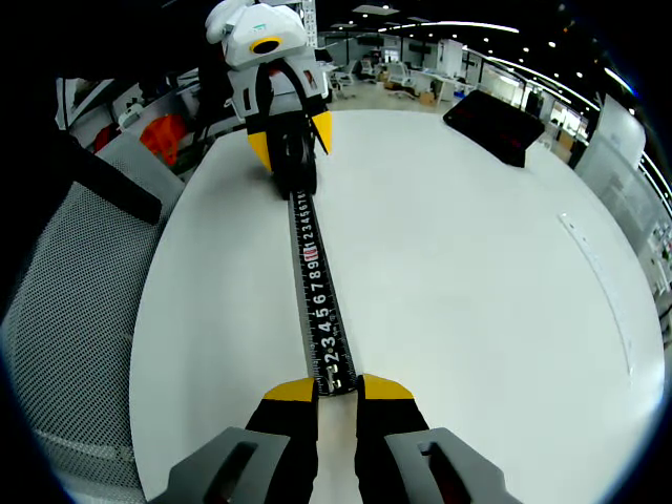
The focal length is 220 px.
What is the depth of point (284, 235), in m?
0.20
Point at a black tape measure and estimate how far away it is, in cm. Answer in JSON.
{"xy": [334, 375], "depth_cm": 11.5}
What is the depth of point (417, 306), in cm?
15.4
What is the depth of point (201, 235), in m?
0.21
